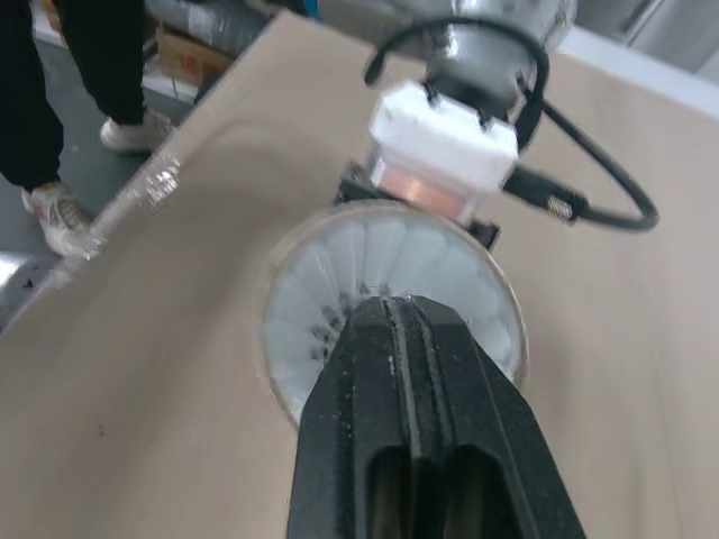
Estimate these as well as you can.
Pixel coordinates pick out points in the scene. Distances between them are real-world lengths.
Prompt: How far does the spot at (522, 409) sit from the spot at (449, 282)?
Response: about 5.3 cm

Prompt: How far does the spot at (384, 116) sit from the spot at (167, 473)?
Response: about 16.9 cm

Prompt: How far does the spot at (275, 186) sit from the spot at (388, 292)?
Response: about 20.0 cm

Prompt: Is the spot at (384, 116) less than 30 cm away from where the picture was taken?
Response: yes

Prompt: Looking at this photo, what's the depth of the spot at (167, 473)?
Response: about 18.5 cm

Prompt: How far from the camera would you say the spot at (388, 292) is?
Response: about 11.6 cm

